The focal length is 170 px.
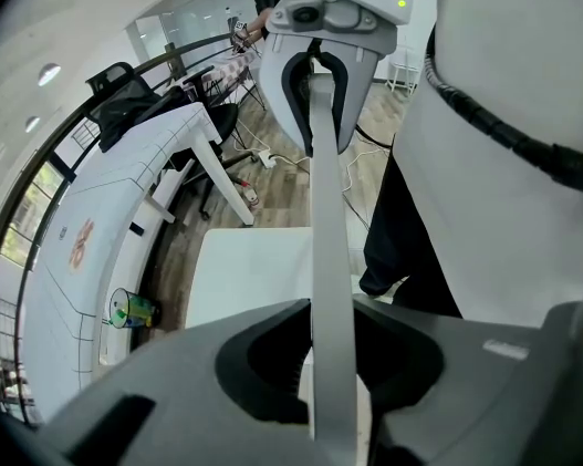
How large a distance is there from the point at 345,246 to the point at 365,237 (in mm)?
955

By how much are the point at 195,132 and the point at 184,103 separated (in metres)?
0.701

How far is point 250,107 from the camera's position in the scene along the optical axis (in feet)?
6.398

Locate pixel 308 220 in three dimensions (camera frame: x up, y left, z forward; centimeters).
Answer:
(7.7, -10.5, 105.7)

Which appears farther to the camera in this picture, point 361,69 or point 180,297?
point 180,297

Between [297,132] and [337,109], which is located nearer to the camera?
[337,109]

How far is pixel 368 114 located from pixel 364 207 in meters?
1.356

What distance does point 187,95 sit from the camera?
2.848 feet

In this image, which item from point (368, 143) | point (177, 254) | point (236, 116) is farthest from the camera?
point (368, 143)

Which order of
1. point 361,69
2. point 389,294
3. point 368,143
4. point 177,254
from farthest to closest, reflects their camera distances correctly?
point 368,143, point 177,254, point 389,294, point 361,69

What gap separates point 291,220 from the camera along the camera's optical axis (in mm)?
1079

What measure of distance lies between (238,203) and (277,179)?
450 mm

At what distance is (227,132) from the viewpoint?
870mm

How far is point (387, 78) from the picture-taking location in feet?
5.988

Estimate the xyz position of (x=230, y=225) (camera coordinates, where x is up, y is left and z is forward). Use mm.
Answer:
(50, 420, 1142)

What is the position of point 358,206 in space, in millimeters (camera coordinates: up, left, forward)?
(175, -447, 1038)

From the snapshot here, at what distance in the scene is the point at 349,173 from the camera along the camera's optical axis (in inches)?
46.19

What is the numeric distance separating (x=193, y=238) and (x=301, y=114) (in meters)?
1.257

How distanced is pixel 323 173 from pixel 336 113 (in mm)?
68

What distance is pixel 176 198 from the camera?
4.327 feet

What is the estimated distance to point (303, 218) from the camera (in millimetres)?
1070

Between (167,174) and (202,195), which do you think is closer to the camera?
(202,195)

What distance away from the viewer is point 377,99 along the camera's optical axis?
1696 millimetres
